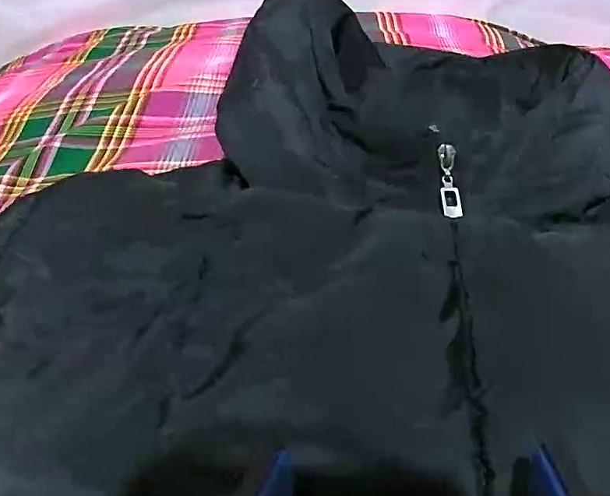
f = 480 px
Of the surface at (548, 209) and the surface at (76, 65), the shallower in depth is the surface at (548, 209).
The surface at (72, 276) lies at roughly 0.174 m from the camera.
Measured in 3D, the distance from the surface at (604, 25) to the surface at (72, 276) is 0.786 m.
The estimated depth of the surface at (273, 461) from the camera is 0.101 m.
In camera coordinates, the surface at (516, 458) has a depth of 0.113 m.
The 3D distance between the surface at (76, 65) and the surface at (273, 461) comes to 0.589 m.
